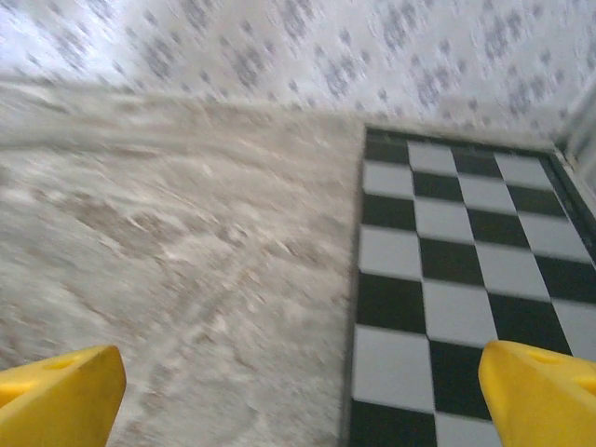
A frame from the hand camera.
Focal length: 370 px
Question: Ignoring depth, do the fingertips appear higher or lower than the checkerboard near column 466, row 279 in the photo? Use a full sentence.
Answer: The fingertips are lower in the photo.

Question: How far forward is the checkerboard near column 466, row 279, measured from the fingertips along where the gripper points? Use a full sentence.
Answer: The approach-axis offset between the TCP and the checkerboard near column 466, row 279 is 12.4cm.

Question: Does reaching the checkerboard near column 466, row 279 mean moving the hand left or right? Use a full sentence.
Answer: Relative to the end effector, the checkerboard near column 466, row 279 falls on the right.

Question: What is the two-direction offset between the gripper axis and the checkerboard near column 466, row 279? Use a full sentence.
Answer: To line the gripper up with the checkerboard near column 466, row 279 in its own frame, it should move 10.6cm right and 5.9cm down.

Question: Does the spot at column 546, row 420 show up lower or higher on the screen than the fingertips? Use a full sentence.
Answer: The spot at column 546, row 420 is lower in the picture.

